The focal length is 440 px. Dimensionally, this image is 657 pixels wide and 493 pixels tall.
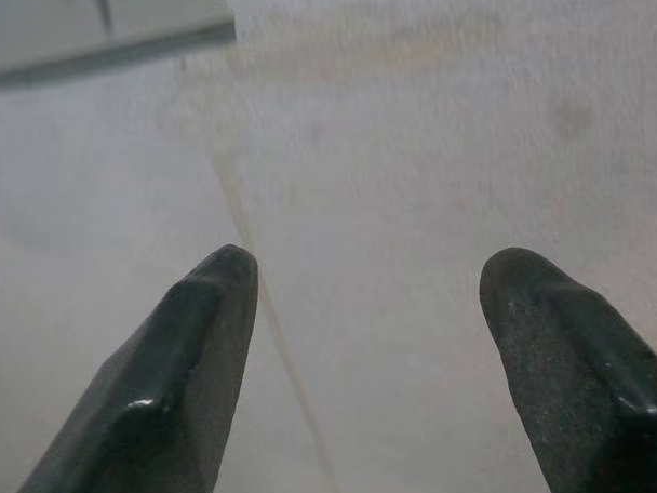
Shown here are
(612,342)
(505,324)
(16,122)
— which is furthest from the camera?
(16,122)

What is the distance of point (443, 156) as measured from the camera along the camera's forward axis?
0.21 m

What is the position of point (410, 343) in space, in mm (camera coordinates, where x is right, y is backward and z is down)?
(53, -282, 62)

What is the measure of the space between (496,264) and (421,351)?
198 mm

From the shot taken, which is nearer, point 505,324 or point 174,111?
point 505,324

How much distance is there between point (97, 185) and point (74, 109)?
5.1 centimetres

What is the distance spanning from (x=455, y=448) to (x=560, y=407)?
282 mm

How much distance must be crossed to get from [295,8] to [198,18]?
0.05 metres

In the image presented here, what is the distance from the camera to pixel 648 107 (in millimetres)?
174

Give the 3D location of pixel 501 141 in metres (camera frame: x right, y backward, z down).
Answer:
(0.080, -0.200, -0.049)

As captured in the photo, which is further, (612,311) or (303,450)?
(303,450)

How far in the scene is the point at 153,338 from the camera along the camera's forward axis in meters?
0.06

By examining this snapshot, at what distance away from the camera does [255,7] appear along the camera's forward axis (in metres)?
0.21

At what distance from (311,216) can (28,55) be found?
19.2 centimetres

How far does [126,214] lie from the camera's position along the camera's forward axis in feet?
1.00

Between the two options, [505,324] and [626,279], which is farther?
[626,279]

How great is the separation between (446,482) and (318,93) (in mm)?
303

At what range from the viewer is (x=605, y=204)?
198mm

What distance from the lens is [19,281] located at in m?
0.39

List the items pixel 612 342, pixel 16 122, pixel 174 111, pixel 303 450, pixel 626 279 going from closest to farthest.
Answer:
pixel 612 342 < pixel 626 279 < pixel 174 111 < pixel 16 122 < pixel 303 450

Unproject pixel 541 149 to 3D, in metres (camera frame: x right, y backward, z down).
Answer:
(0.097, -0.196, -0.044)

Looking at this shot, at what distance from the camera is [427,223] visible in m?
0.23

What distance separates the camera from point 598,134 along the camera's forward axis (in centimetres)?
18.5
